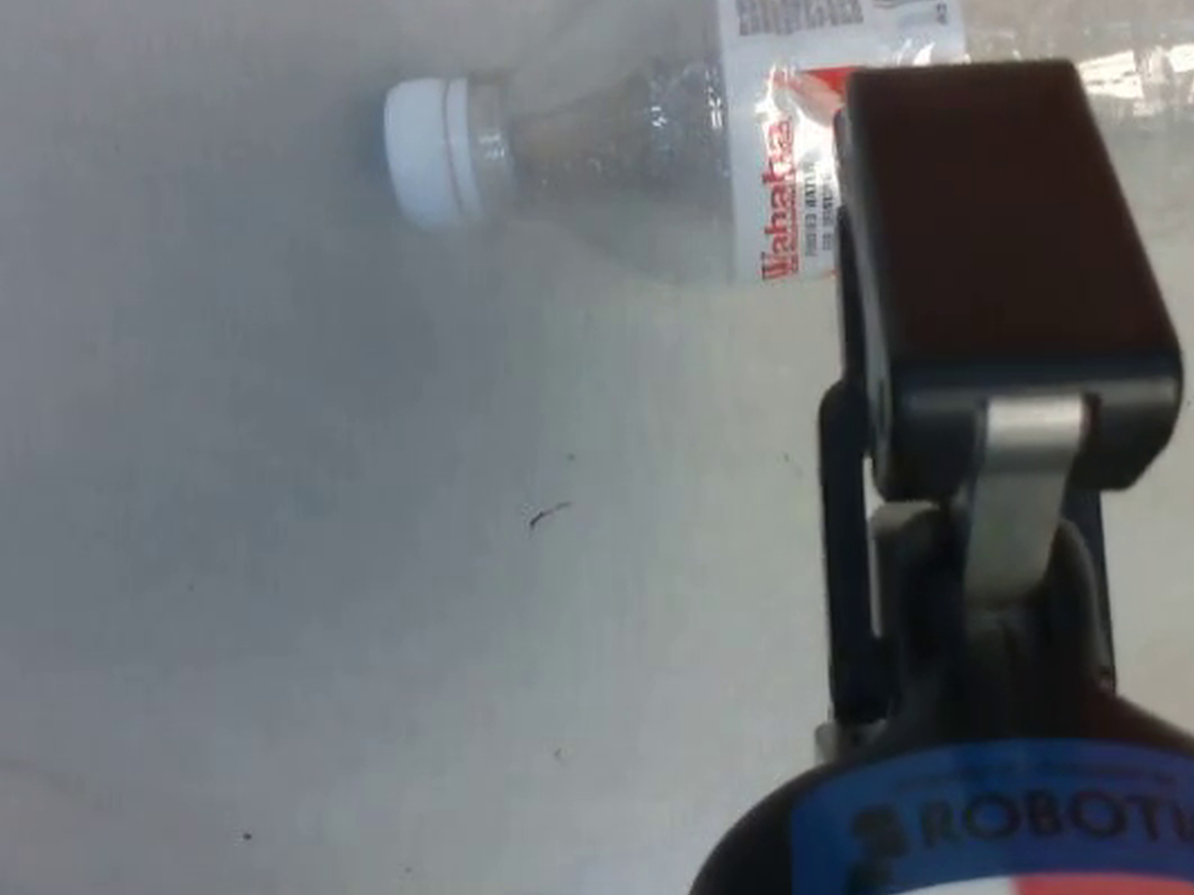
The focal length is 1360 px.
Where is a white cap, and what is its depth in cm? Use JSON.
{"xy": [428, 111], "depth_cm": 29.4}
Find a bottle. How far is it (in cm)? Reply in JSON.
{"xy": [666, 129], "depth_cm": 28.0}
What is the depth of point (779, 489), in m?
0.428
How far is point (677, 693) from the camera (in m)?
0.496
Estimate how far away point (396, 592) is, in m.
0.450
